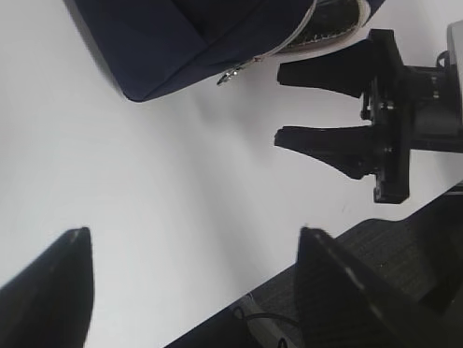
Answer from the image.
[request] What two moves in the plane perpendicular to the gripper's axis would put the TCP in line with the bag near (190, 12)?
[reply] right by 0.4 cm, up by 4.3 cm
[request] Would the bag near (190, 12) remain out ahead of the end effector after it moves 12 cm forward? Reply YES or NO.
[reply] YES
